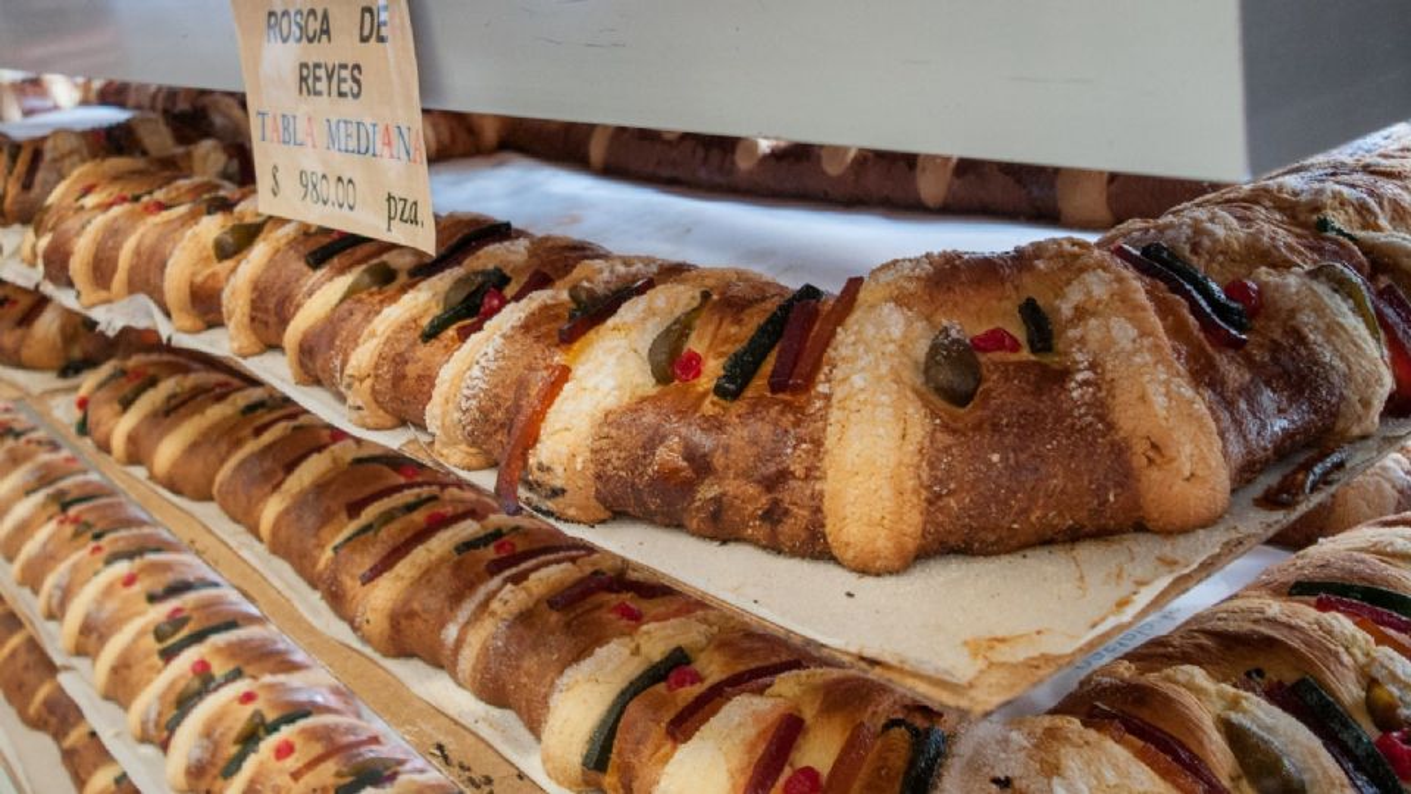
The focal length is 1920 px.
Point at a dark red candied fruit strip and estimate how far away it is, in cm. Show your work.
Position in the image: (1186, 296)
Edges: (1119, 243), (1242, 346)
Apparent size = √((1242 − 1119)² + (346 − 243)²) = 160 px
True size ≈ 7.0 cm
Distance from the camera = focal length × true size ÷ apparent size = 1920 × 7.0 ÷ 160 = 84.0 cm
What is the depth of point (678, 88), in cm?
77.4
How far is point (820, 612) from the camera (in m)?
0.787
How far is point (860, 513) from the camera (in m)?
0.801
